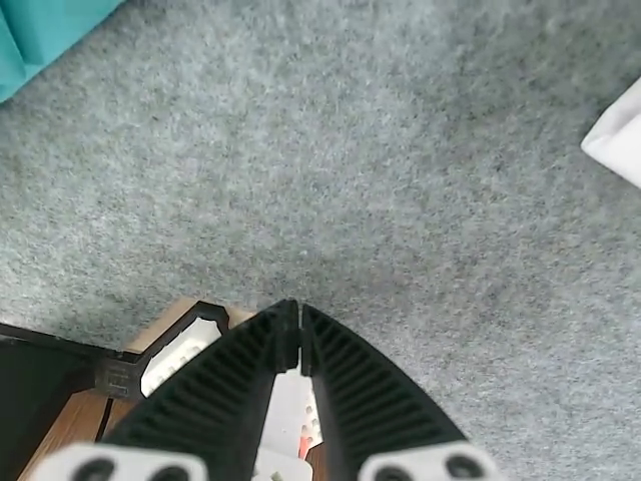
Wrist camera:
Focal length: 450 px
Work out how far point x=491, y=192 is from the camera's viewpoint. about 17.9 cm
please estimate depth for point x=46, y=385 about 23.2 cm
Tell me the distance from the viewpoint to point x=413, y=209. about 18.6 cm
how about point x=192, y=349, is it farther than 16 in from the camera nope
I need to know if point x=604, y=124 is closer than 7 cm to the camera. nope
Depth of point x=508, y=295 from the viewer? about 20.7 cm
